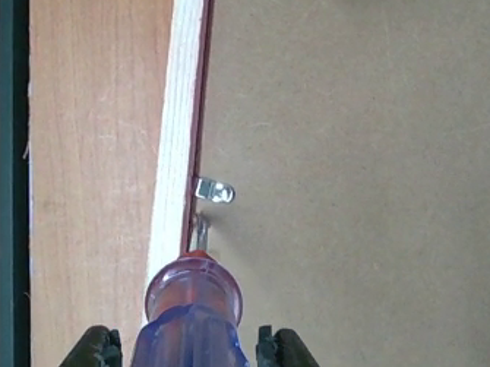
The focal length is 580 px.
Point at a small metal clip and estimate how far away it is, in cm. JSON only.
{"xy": [209, 189], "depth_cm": 25.2}
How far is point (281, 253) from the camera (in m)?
0.241
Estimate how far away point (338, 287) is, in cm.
23.2
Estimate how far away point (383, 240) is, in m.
0.230
